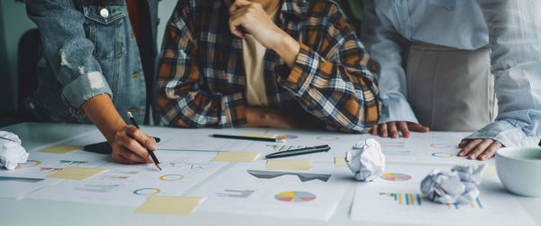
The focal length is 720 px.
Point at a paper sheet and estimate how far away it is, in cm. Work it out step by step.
Location: (276, 192)
Edges: (189, 193), (346, 188)
Apparent span = √((346 − 189)² + (193 − 188)²) = 157 px
Real span ≈ 22.9 cm
Depth = focal length × real span / apparent span = 720 × 22.9 / 157 = 105.0 cm
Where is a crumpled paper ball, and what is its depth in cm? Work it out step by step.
Location: (453, 184)
Edges: (421, 191), (481, 179)
Apparent span = √((481 − 421)² + (191 − 179)²) = 61 px
Real span ≈ 8.3 cm
Depth = focal length × real span / apparent span = 720 × 8.3 / 61 = 98.0 cm
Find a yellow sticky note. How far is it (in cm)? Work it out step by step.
Location: (169, 205)
Edges: (135, 210), (200, 202)
Apparent span = √((200 − 135)² + (210 − 202)²) = 65 px
Real span ≈ 9.1 cm
Depth = focal length × real span / apparent span = 720 × 9.1 / 65 = 100.8 cm
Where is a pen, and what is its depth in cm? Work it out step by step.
Location: (246, 137)
Edges: (210, 135), (283, 140)
Apparent span = √((283 − 210)² + (140 − 135)²) = 73 px
Real span ≈ 14.4 cm
Depth = focal length × real span / apparent span = 720 × 14.4 / 73 = 142.0 cm
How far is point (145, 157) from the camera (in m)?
1.211
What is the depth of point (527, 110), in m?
1.319
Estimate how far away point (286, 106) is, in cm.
164.6
